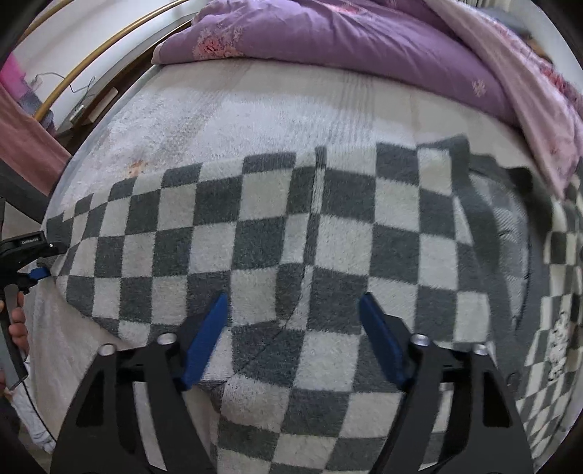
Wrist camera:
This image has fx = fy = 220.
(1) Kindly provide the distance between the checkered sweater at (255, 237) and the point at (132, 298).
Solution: 14.0 centimetres
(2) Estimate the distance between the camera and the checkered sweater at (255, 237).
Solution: 18.9 centimetres
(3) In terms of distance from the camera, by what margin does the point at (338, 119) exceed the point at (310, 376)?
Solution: 9.6 centimetres
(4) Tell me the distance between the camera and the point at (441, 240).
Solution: 18.4 centimetres
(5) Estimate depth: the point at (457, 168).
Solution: 20.4 centimetres
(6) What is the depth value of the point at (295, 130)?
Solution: 23.5 centimetres
